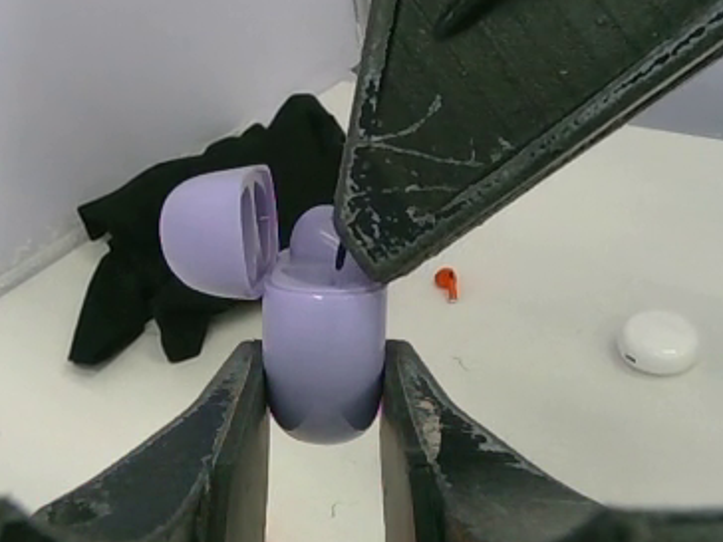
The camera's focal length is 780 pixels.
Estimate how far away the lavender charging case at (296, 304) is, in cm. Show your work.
True size ≈ 4.7 cm
Edge pixels: (207, 175), (374, 417)
Size in pixels = sqrt((374 - 207)^2 + (417 - 175)^2) = 294 px
Distance from the camera = focal length * true size / size in pixels = 780 * 4.7 / 294 = 12.5 cm
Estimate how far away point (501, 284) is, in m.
0.574
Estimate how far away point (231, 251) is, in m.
0.119
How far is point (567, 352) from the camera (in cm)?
50.5
